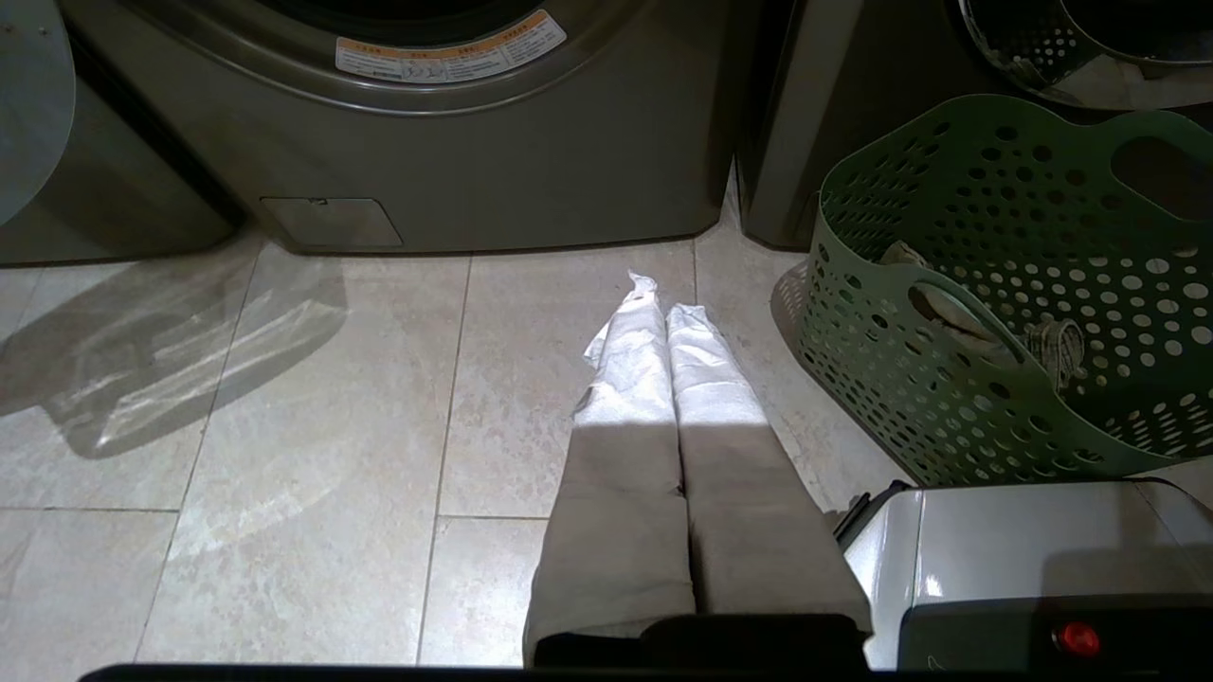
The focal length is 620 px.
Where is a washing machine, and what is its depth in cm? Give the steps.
Position in the image: (457, 124)
Edge pixels: (171, 126), (736, 126)
Apparent size = 736 - 171 = 565 px
Physical size ~ 63.0 cm
Depth = focal length * physical size / apparent size = 620 * 63.0 / 565 = 69.1 cm
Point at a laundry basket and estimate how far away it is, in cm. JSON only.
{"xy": [987, 186], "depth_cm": 68.7}
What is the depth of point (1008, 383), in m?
0.495
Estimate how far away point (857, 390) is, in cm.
72.5
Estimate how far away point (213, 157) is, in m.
0.715
